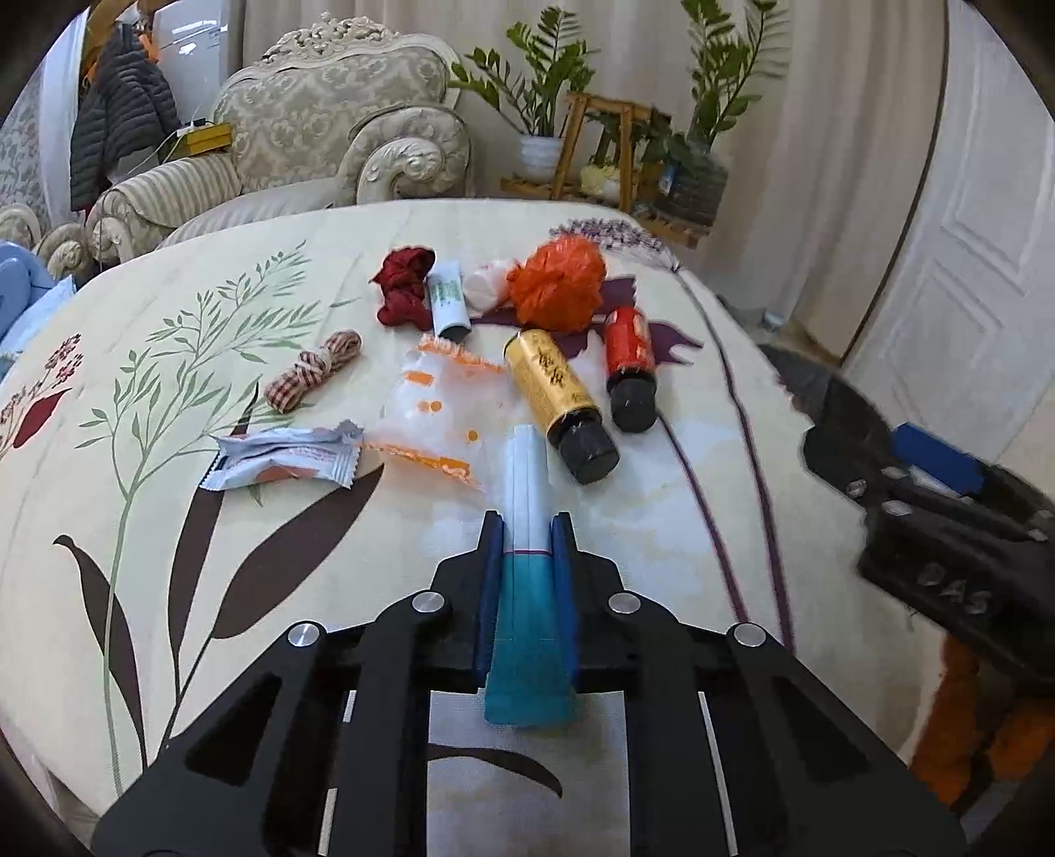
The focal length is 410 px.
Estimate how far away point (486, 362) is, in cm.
19.1
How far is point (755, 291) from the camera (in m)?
1.476
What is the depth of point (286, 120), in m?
1.009
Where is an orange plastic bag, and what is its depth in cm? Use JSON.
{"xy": [554, 293], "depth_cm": 20.5}
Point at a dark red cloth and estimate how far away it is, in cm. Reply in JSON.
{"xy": [404, 269], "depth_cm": 21.5}
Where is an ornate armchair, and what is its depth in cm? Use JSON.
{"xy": [342, 114], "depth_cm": 104.9}
